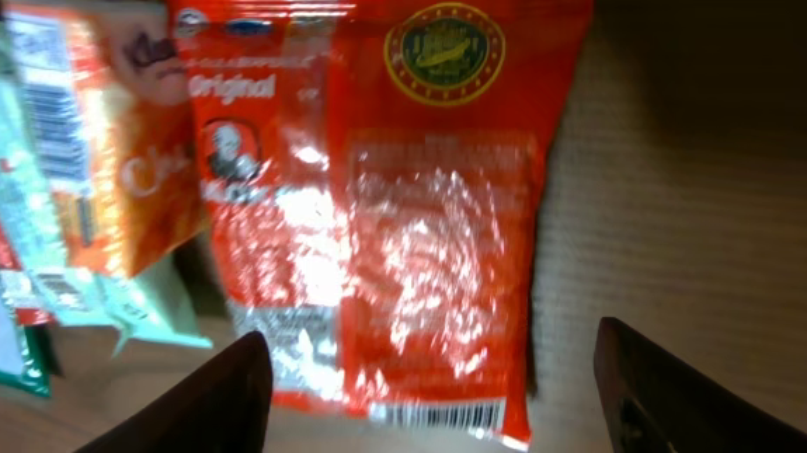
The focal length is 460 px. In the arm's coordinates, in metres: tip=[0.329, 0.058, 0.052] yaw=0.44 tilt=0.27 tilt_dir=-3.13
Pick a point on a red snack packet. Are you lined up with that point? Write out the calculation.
Red snack packet: pixel (383, 66)
Going straight down, the gripper lands at: (449, 290)
Gap right in the picture ~ -0.018 m
Gap up in the picture ~ 0.058 m
Picture right, in the arm's axes = (cos(yaw), sin(yaw)) = (cos(0.44), sin(0.44)) = (0.905, 0.426)
Picture up, in the arm's axes = (-sin(yaw), cos(yaw)) = (-0.426, 0.905)
Move = gap right * picture right + gap up * picture up = -0.018 * (0.905, 0.426) + 0.058 * (-0.426, 0.905) = (-0.041, 0.045) m
Goal = tip + move = (0.329, 0.058) + (-0.041, 0.045) = (0.288, 0.103) m
Distance to move = sqrt((-0.041)**2 + 0.045**2) = 0.061 m
Lined up (within 0.02 m)? 0.061 >= 0.02, so no
